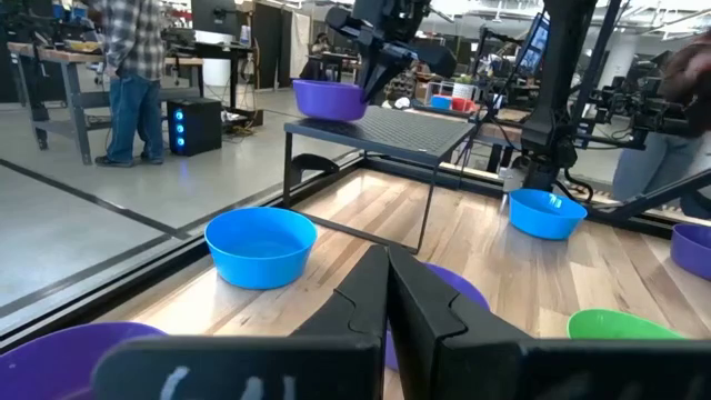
Q: Determine how far the end effector tips are from the purple bowl at column 327, row 99. Measure in mm.
A: 399
Q: How big is the gap between the gripper tips and the green bowl at column 596, row 322? Measure in mm.
A: 301
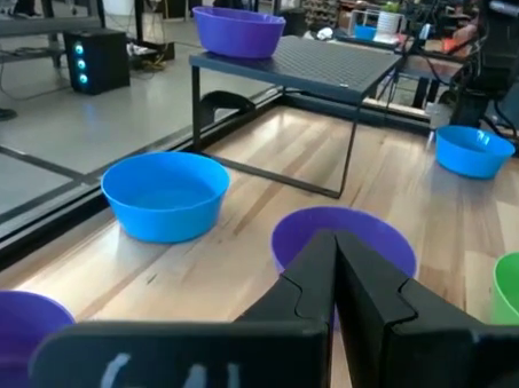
Q: Determine how far the end effector tips are from the purple bowl at column 240, row 33. Measure in mm.
A: 388
